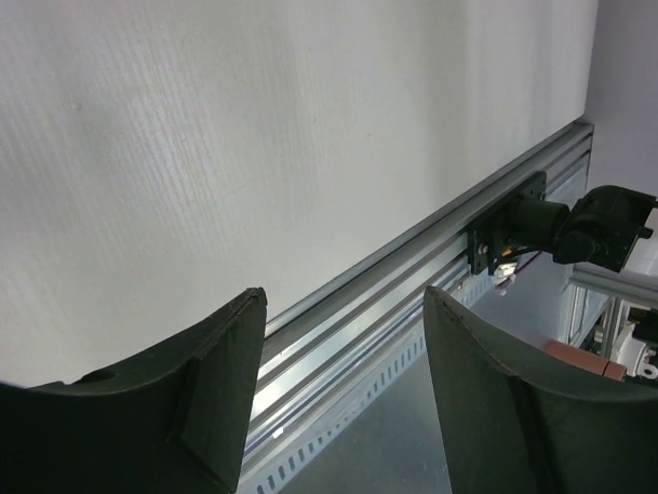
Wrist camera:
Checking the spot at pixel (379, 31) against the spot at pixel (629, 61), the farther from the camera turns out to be the spot at pixel (629, 61).
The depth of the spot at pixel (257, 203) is 27.3 cm.
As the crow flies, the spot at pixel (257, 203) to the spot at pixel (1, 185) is 13.1 cm.
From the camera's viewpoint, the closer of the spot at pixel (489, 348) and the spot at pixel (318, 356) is the spot at pixel (489, 348).
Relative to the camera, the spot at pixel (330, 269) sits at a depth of 33.7 cm.
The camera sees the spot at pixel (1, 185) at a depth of 18.1 cm.
